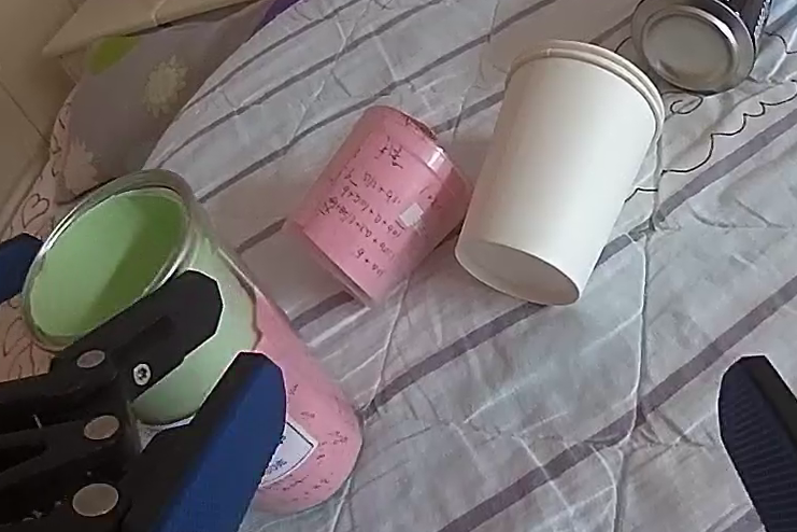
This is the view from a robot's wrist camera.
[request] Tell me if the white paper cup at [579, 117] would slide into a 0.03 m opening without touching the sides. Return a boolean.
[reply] False
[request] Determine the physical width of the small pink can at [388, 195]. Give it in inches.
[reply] 2.7
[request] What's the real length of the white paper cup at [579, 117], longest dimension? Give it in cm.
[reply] 10.6
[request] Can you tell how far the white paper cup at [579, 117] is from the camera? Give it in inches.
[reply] 10.2
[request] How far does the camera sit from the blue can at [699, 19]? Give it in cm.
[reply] 29.6
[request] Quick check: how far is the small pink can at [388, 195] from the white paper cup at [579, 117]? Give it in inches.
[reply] 3.3
